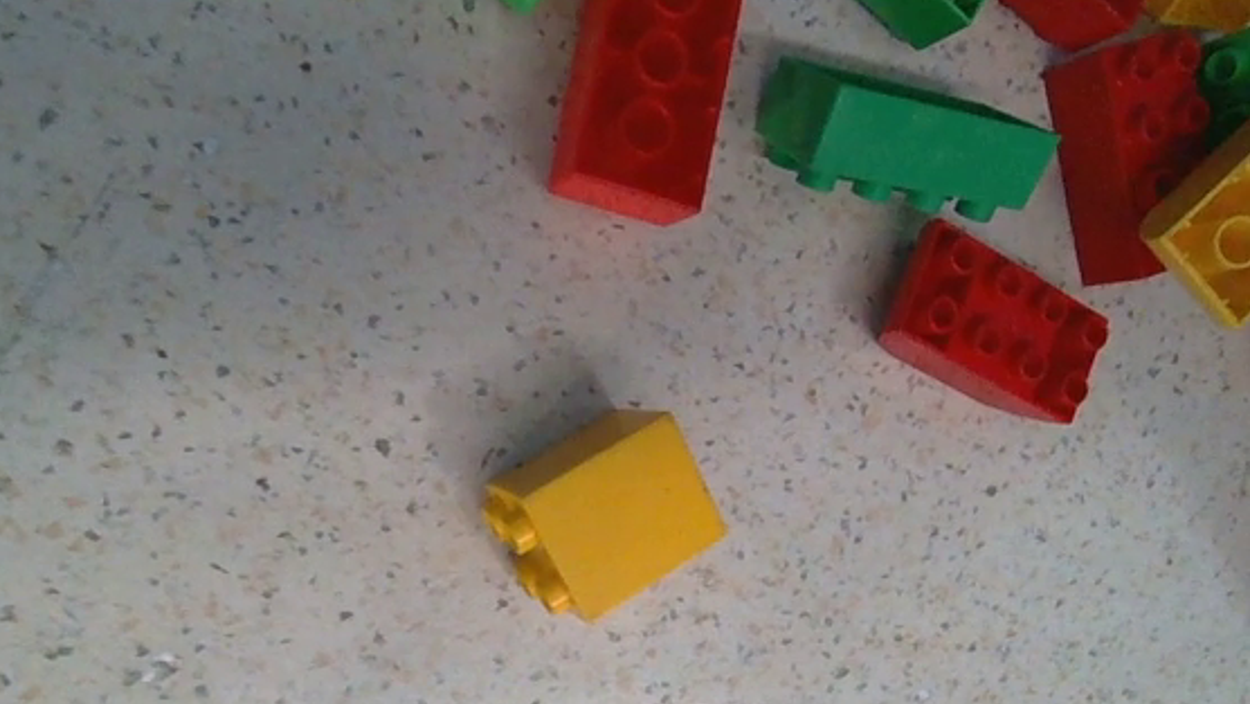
Suppose the red lego at (976,322) gets towed away from the yellow brick at (612,509). Which side of the red lego at (976,322) is at the back, right or left? -> left
Approaching the red lego at (976,322) to sweep it over to the yellow brick at (612,509): come at it from the right or left, in camera terms? -> right
